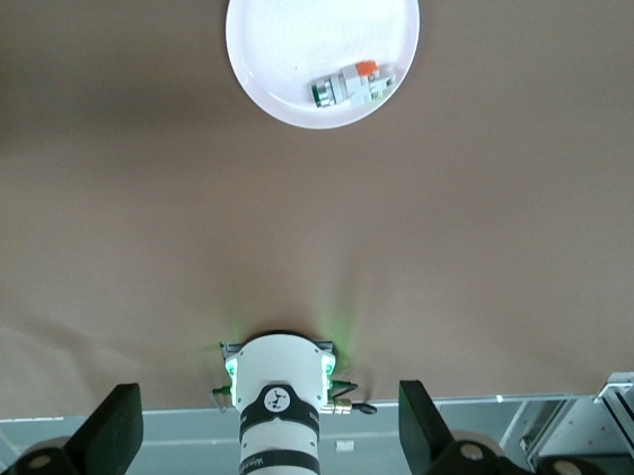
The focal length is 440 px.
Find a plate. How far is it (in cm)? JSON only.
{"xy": [305, 17], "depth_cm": 41.7}
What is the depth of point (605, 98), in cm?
47.8
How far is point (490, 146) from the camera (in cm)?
51.2
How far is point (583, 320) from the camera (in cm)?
71.6
